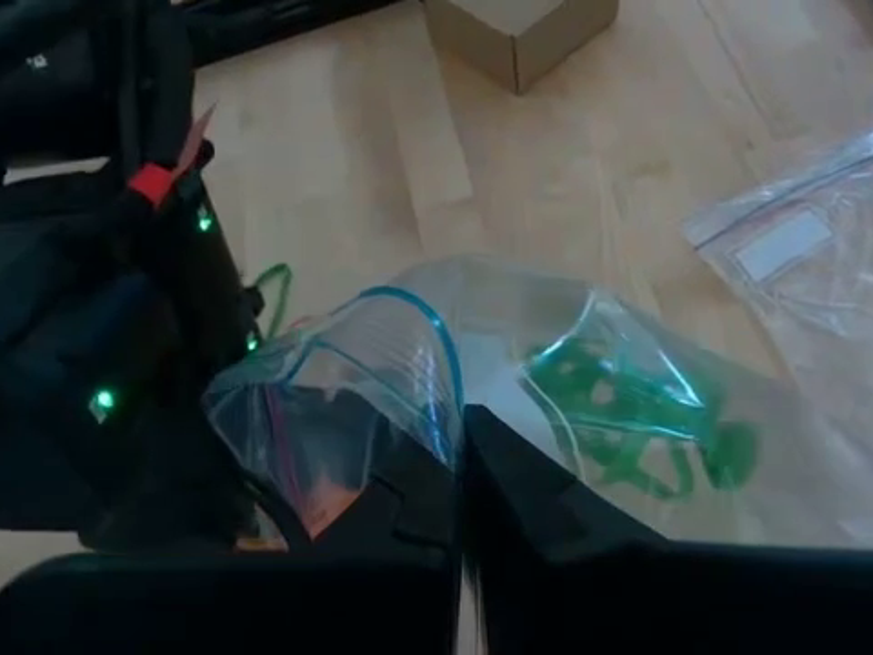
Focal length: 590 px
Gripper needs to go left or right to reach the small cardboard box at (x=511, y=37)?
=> Right
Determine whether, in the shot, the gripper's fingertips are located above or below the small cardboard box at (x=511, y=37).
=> Below
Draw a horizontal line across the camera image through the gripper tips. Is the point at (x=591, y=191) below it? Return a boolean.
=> False
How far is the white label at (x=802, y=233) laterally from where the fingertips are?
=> 230 mm to the right
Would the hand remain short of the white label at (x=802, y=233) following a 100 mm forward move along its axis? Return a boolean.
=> True
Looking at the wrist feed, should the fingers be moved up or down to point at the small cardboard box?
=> Up
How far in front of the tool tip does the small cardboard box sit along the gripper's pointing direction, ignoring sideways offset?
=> Approx. 348 mm
